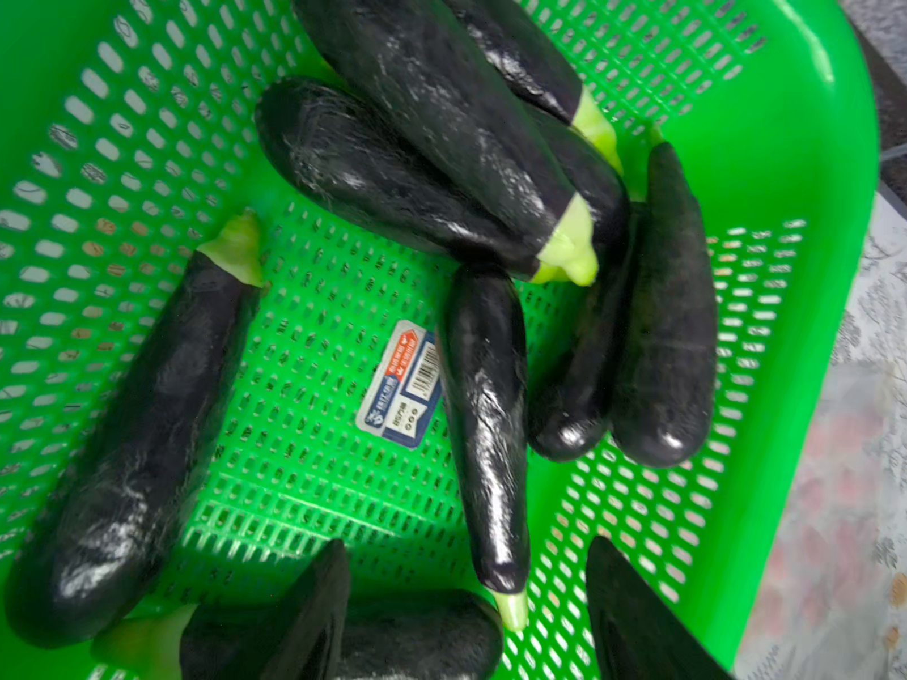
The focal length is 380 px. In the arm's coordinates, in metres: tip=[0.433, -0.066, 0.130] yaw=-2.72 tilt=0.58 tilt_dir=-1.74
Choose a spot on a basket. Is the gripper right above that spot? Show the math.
Basket: pixel (88, 159)
Going straight down, the gripper lands at: (392, 445)
Gap right in the picture ≈ -0.092 m
Gap up in the picture ≈ 0.097 m
Picture right, in the arm's axes = (cos(yaw), sin(yaw)) = (cos(-2.72), sin(-2.72)) = (-0.912, -0.409)
Picture up, in the arm's axes = (-sin(yaw), cos(yaw)) = (0.409, -0.912)
Move = gap right × picture right + gap up × picture up = -0.092 × (-0.912, -0.409) + 0.097 × (0.409, -0.912) = (0.124, -0.051) m
Goal = tip + move = (0.433, -0.066) + (0.124, -0.051) = (0.557, -0.117) m
Distance to move = √(0.124² + (-0.051)²) = 0.134 m
Lined up (within 0.02 m)? 0.134 ≥ 0.02, so no
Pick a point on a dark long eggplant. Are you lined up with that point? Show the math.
Dark long eggplant: pixel (398, 48)
Going straight down, the gripper lands at: (392, 445)
Gap right in the picture ≈ -0.009 m
Gap up in the picture ≈ 0.139 m
Picture right, in the arm's axes = (cos(yaw), sin(yaw)) = (cos(-2.72), sin(-2.72)) = (-0.912, -0.409)
Picture up, in the arm's axes = (-sin(yaw), cos(yaw)) = (0.409, -0.912)
Move = gap right × picture right + gap up × picture up = -0.009 × (-0.912, -0.409) + 0.139 × (0.409, -0.912) = (0.065, -0.123) m
Goal = tip + move = (0.433, -0.066) + (0.065, -0.123) = (0.498, -0.189) m
Distance to move = √(0.065² + (-0.123)²) = 0.139 m
Lined up (within 0.02 m)? 0.139 ≥ 0.02, so no
